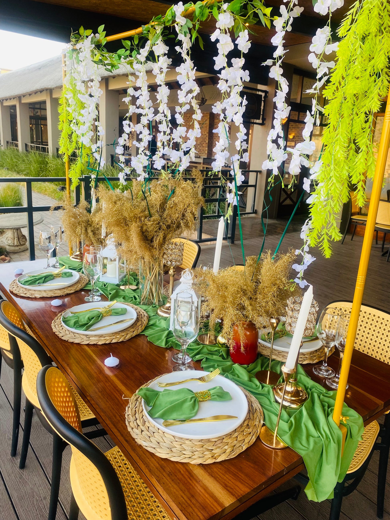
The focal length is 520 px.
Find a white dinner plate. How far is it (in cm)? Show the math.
Position in the image: (204, 406)
Edge pixels: (143, 399), (247, 412)
Size in the image = sqrt((247 - 143)**2 + (412 - 399)**2) = 105 px
True size ~ 26.5 cm
Distance = focal length * true size / size in the image = 520 * 26.5 / 105 = 131.2 cm
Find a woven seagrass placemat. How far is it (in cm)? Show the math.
Position in the image: (193, 445)
Edge pixels: (130, 433), (256, 437)
Size in the image = sqrt((256 - 130)**2 + (437 - 433)**2) = 126 px
True size ~ 29.5 cm
Distance = focal length * true size / size in the image = 520 * 29.5 / 126 = 121.7 cm
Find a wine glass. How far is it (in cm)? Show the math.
Position in the image: (340, 348)
Edge pixels: (335, 389), (345, 314)
Size in the image = sqrt((345 - 335)**2 + (389 - 314)**2) = 76 px
True size ~ 22.0 cm
Distance = focal length * true size / size in the image = 520 * 22.0 / 76 = 150.5 cm
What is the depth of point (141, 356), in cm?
161.5
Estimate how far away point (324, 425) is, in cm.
130.2
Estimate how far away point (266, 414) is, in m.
1.350
